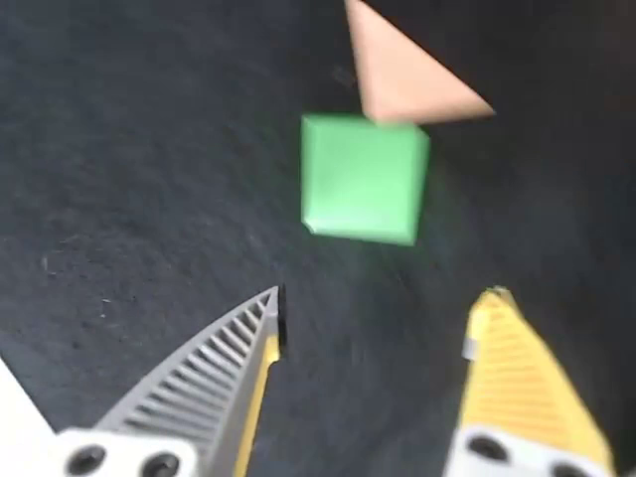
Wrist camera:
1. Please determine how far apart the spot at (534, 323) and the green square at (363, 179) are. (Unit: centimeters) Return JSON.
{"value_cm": 8.4}
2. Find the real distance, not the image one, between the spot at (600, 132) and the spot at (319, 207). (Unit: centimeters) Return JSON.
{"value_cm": 8.8}
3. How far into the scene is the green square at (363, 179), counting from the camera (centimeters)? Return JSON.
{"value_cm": 13.4}
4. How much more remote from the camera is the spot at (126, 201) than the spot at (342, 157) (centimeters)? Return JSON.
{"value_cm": 2.3}
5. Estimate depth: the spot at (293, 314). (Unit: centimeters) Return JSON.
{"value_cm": 16.4}
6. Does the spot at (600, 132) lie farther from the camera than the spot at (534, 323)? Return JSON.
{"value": false}
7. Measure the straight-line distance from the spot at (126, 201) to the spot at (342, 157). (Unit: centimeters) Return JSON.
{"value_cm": 7.6}
